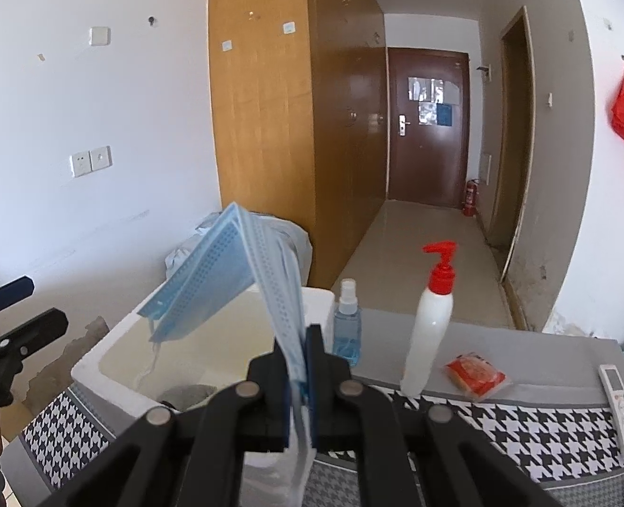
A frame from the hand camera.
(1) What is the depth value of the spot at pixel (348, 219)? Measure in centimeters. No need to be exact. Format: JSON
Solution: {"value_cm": 203}
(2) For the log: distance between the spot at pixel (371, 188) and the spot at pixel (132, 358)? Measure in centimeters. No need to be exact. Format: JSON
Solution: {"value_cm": 270}
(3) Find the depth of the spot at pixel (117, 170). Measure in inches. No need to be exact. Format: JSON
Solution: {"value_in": 37}
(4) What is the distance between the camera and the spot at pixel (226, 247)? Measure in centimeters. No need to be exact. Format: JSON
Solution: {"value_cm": 14}
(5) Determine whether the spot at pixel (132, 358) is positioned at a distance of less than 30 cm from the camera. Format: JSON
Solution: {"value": true}
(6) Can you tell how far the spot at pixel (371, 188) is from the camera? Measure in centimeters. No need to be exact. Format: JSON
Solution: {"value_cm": 271}
